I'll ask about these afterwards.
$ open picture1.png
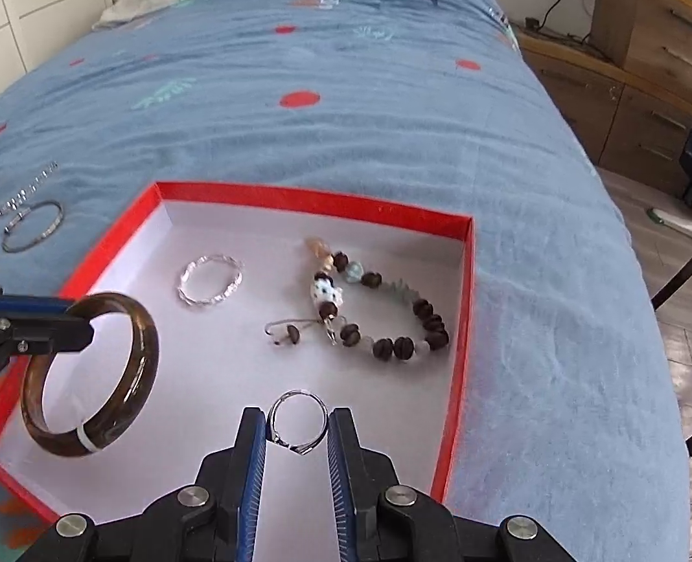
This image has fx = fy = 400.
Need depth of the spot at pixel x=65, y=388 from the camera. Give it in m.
0.179 m

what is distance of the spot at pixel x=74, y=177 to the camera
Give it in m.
0.321 m

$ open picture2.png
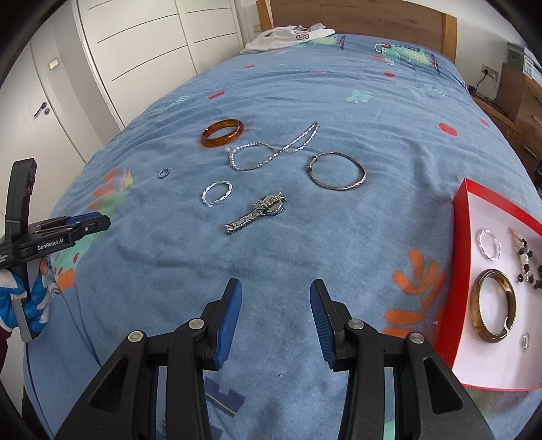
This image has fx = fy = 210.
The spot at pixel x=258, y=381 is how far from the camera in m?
0.128 m

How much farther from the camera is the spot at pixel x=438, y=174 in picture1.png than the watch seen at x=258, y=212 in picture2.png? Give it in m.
0.084 m

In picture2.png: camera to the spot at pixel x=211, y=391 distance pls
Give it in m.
0.129 m

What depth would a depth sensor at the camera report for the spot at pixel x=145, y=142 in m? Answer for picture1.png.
0.355 m

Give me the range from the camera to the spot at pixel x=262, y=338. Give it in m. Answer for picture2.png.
0.144 m

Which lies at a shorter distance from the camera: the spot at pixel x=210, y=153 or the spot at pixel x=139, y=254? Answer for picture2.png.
the spot at pixel x=139, y=254

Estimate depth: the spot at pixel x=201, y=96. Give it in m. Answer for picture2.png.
0.469 m

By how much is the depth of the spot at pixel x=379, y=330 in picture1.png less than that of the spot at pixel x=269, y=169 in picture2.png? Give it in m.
0.043 m

